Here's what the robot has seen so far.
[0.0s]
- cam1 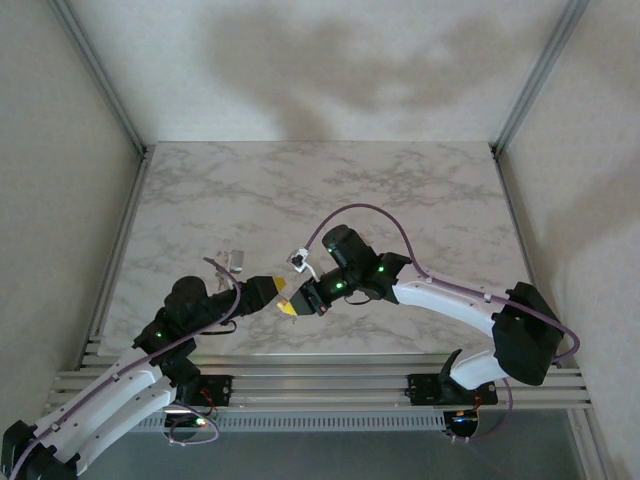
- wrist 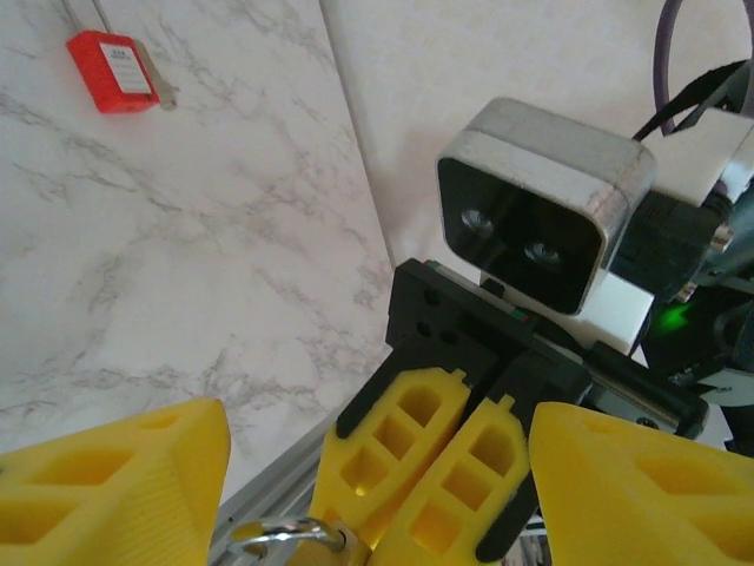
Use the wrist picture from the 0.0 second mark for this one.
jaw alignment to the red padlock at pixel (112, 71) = 17.2 centimeters to the left, then 4.6 centimeters up
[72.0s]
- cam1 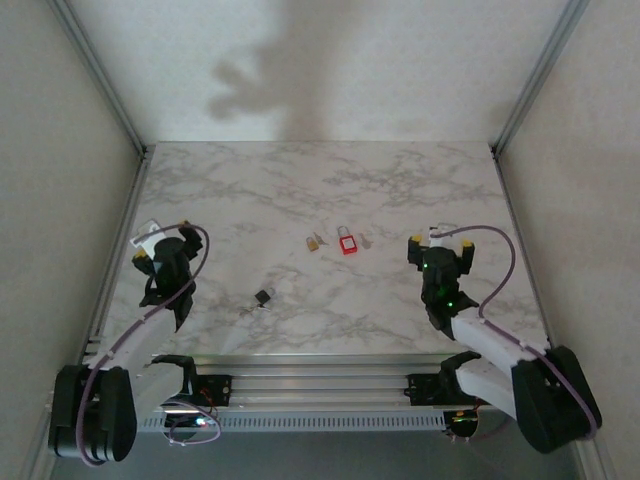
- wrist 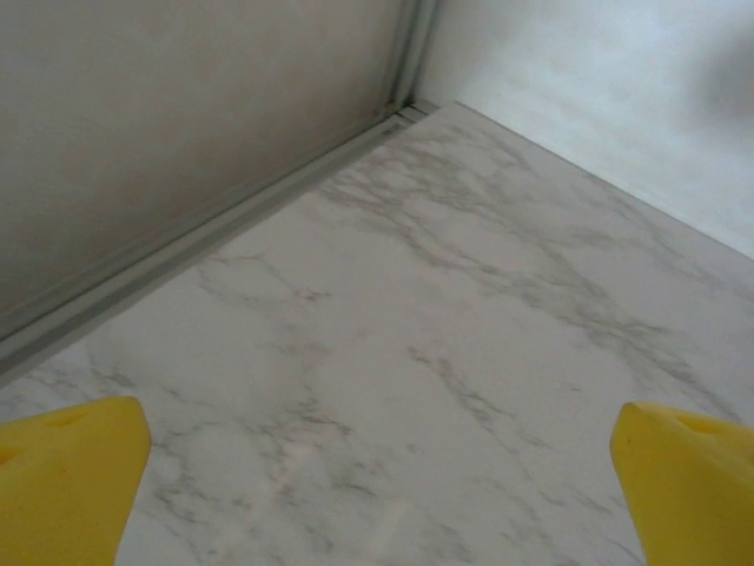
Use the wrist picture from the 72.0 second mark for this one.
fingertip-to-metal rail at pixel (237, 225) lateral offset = 10.7 centimeters to the left
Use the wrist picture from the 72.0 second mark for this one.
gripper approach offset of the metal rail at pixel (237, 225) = 24.6 centimeters
